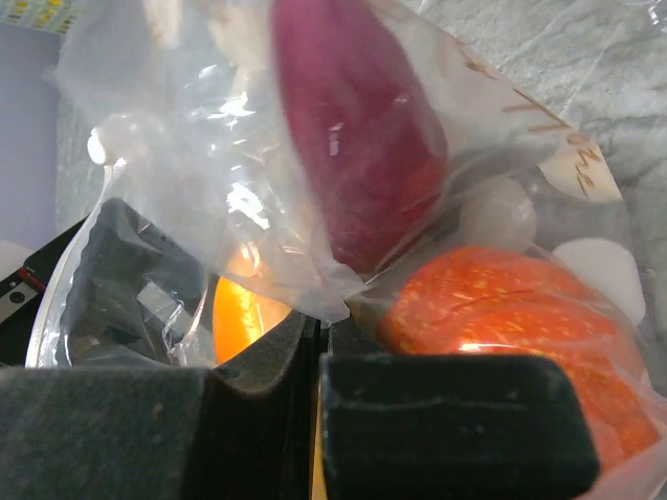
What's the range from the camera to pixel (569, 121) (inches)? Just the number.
5

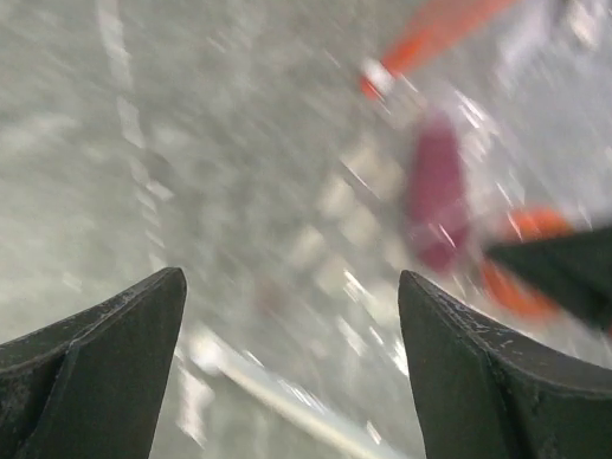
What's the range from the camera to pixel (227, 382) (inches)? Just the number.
11

